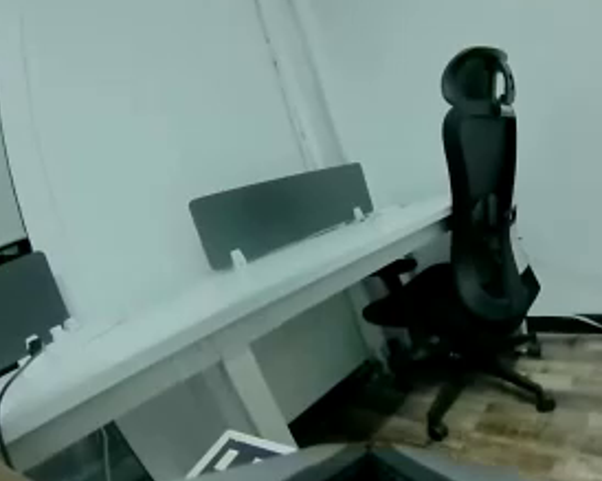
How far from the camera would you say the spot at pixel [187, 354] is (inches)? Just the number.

18.1

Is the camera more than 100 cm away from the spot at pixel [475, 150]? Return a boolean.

False

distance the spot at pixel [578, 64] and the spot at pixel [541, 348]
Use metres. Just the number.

1.159

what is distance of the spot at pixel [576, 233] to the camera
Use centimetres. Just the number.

104.4

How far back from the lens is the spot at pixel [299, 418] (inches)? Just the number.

49.9

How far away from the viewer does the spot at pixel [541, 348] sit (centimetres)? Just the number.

113.0

